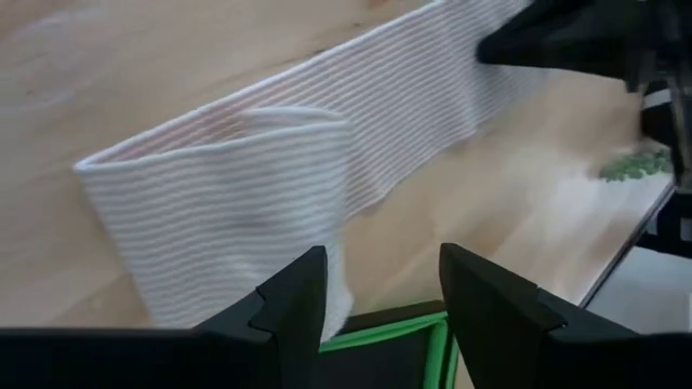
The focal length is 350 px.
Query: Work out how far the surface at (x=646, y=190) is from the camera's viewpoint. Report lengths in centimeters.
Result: Estimated at 39.5 centimeters.
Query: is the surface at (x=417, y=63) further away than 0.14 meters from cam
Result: yes
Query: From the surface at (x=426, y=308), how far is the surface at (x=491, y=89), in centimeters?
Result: approx 14.2 centimeters
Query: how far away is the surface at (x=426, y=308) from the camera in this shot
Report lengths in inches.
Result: The surface at (x=426, y=308) sits about 7.9 inches away.
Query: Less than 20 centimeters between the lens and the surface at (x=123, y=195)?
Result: yes
